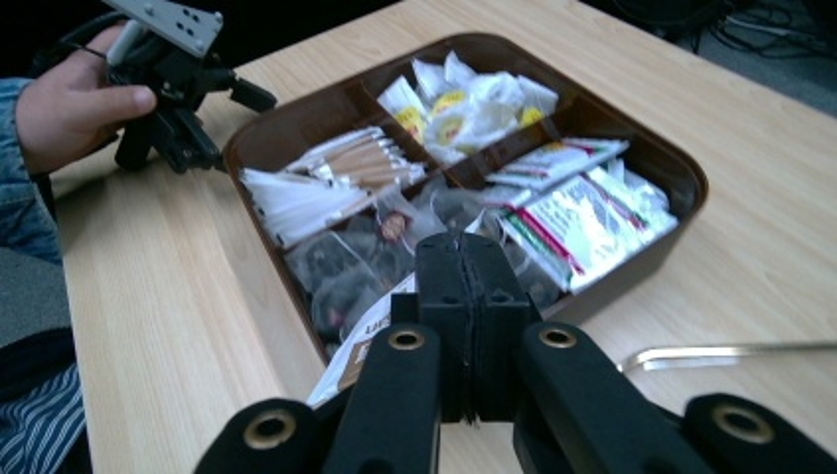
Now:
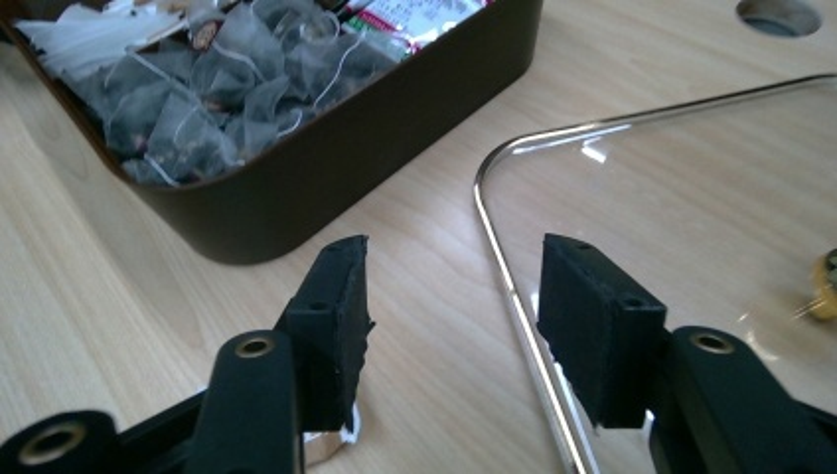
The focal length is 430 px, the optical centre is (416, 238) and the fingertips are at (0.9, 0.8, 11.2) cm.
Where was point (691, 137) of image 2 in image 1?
[830, 381]
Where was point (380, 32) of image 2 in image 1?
[540, 239]
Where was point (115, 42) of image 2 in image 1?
[316, 212]
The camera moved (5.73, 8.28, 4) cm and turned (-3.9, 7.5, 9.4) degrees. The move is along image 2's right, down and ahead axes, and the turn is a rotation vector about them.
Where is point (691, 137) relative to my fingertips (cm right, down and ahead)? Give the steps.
In image 1: (830, 381)
Lens distortion: small
Without the rotation = (830, 381) rotated by (3.9, -7.5, -9.4) degrees = (741, 280)
Disparity in y = 280 - 137 = 143 px
Pixels from centre = 280 - 238 = 42 px
Depth = (focal length · move down - pixels from centre · move ahead) / disparity = (430 · 8.28 - 42 · 4) / 143 = (3560.4 - 168) / 143 = 3392.4 / 143 = 23.7 cm
Right of the camera = (x - centre x) · depth / focal length = (691 - 416) · 23.7 / 430 = 15.2 cm
Down from the camera = (y - centre y) · depth / focal length = (137 - 238) · 23.7 / 430 = -5.6 cm
From the fingertips = (right, down, depth) - fingertips = (15.2, -5.6, 23.7) - (0.9, 0.8, 11.2) = (14.3, -6.4, 12.5) cm
Would closing now pinch that exact spot? no
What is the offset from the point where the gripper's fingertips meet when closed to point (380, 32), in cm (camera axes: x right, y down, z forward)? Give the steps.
In image 1: (540, 239)
Lens distortion: small
Without the rotation = (540, 239) rotated by (3.9, -7.5, -9.4) degrees = (478, 195)
Disparity in y = 195 - 32 = 163 px
Pixels from centre = 195 - 238 = -43 px
Depth = (focal length · move down - pixels from centre · move ahead) / disparity = (430 · 8.28 - (-43) · 4) / 163 = (3560.4 - (-172)) / 163 = 3732.4 / 163 = 22.9 cm
Right of the camera = (x - centre x) · depth / focal length = (380 - 416) · 22.9 / 430 = -1.9 cm
Down from the camera = (y - centre y) · depth / focal length = (32 - 238) · 22.9 / 430 = -11.0 cm
From the fingertips = (right, down, depth) - fingertips = (-1.9, -11.0, 22.9) - (0.9, 0.8, 11.2) = (-2.8, -11.8, 11.7) cm
Would closing now pinch that exact spot? no
